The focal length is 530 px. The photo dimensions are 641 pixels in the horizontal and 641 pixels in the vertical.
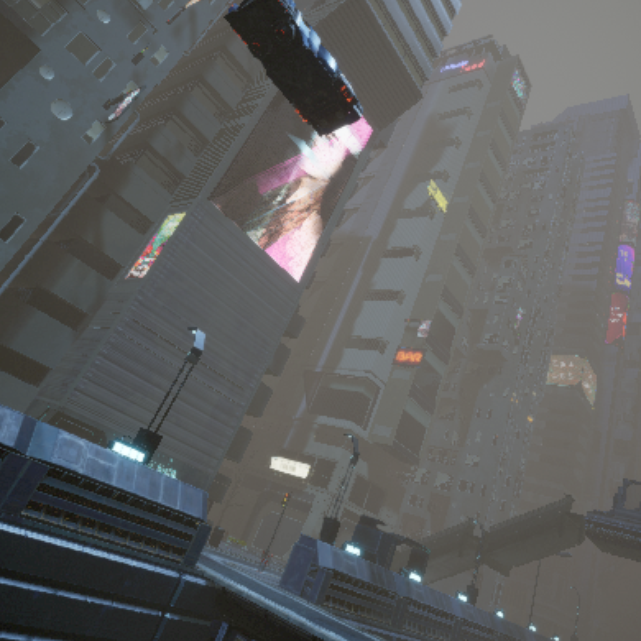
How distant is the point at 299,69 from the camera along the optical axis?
14.2m

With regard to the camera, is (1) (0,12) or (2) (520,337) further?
(2) (520,337)

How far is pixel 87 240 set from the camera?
28.1 meters

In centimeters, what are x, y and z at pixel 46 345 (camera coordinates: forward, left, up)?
(2718, 1272, -95)

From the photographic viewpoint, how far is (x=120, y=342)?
86.9 feet

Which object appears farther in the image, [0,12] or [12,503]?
[0,12]

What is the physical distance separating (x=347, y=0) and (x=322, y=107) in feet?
77.7

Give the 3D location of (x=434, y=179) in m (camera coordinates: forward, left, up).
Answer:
(63.72, -14.69, 18.00)

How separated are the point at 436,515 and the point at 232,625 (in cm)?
5482

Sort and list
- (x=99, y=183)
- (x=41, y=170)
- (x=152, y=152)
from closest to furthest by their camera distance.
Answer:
(x=41, y=170)
(x=99, y=183)
(x=152, y=152)

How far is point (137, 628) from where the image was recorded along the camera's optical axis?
15.6 m

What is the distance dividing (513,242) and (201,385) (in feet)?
197

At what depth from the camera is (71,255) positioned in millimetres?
27637

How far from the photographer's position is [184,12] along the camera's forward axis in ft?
96.4

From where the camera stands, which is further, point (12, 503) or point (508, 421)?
point (508, 421)

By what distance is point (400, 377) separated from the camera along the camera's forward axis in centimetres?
5459

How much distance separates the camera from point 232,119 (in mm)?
32920

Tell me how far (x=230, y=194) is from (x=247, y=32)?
41261mm

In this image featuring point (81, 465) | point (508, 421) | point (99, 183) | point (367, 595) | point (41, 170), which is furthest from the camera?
point (508, 421)

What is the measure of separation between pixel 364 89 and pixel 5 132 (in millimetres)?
23313

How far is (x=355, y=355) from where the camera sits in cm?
5585

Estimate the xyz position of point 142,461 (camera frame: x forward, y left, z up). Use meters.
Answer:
(17.60, 5.29, -4.15)

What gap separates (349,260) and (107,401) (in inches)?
1678
